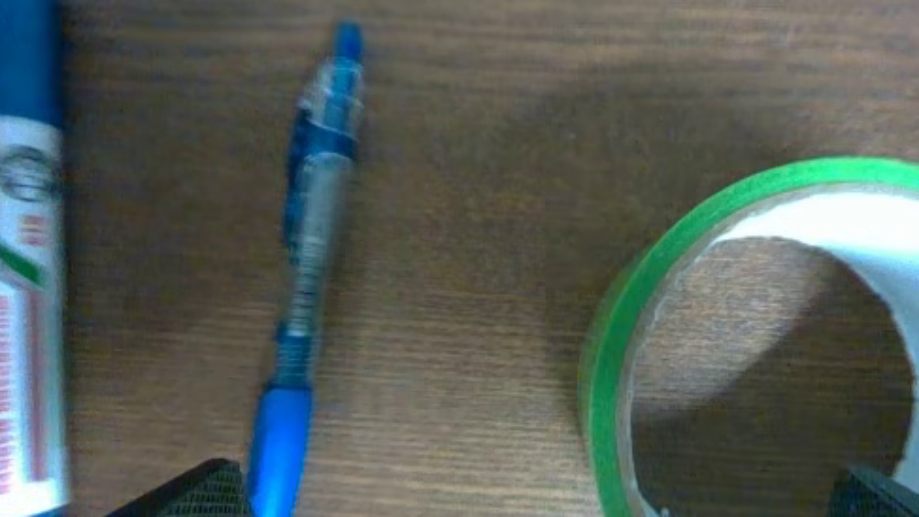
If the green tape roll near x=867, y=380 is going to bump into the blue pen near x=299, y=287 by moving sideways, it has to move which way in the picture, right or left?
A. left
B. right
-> A
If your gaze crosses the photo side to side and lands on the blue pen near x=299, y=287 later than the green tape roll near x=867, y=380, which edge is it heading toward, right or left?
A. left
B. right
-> A
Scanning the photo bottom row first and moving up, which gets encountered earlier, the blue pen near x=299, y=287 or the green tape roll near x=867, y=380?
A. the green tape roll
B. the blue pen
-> A
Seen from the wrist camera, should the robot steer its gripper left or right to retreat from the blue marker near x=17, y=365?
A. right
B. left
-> A
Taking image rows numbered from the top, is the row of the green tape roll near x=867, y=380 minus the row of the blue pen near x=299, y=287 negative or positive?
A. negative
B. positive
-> B
